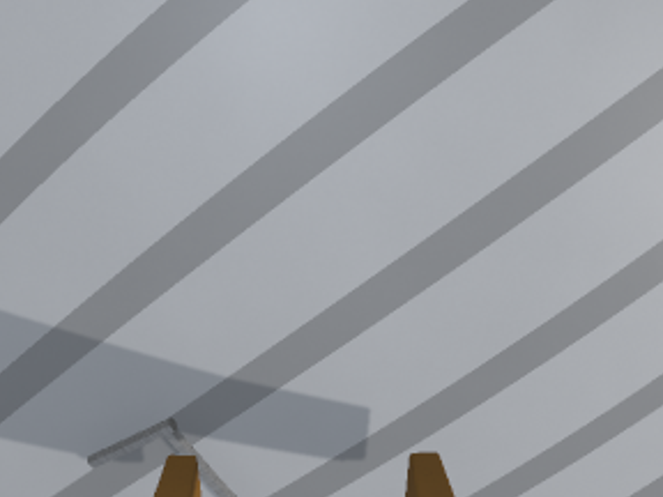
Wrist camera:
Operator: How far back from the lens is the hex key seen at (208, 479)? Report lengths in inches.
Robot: 5.9 in
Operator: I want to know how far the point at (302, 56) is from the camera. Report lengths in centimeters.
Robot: 11.7 cm
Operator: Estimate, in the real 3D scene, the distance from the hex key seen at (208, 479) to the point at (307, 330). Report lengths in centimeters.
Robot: 4.2 cm
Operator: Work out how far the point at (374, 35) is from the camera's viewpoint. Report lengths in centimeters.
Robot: 11.6 cm
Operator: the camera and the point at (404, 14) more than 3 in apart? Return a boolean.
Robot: true
